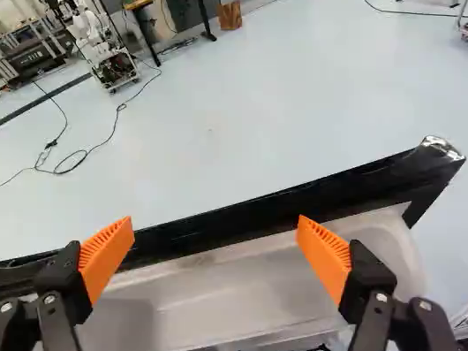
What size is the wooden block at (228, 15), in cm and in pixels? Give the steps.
Real span ≈ 33.0 cm
Edges: (218, 17), (240, 14)
Apparent span = sqrt((240 - 218)^2 + (17 - 14)^2) = 22 px
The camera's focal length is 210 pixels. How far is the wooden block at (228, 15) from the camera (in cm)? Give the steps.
Distance from the camera = focal length * real span / apparent span = 210 * 33.0 / 22 = 315.0 cm
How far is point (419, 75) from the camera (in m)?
1.408
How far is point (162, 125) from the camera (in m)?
1.879
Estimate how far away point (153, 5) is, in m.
2.856
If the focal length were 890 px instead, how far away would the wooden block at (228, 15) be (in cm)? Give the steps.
Distance from the camera = focal length * real span / apparent span = 890 * 33.0 / 22 = 1335.0 cm
